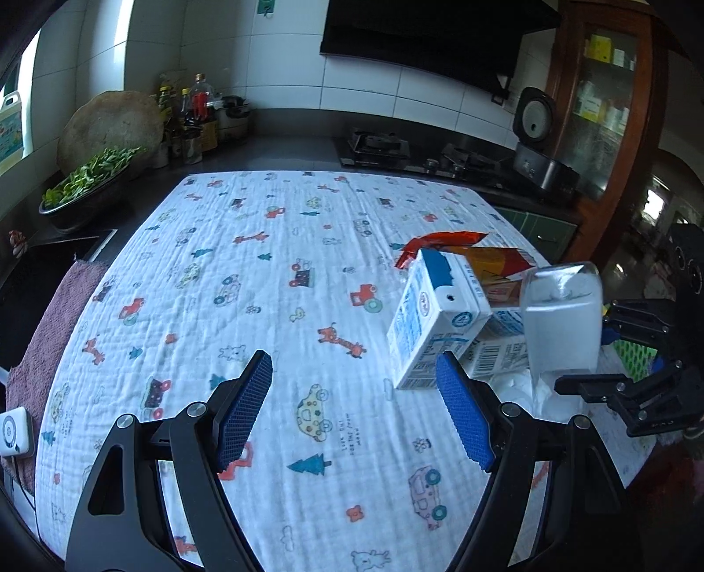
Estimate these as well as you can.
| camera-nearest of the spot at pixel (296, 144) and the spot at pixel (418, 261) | the spot at pixel (418, 261) |
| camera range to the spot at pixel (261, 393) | 9.9cm |
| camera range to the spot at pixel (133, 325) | 22.5cm |
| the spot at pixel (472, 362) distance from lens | 21.1cm |
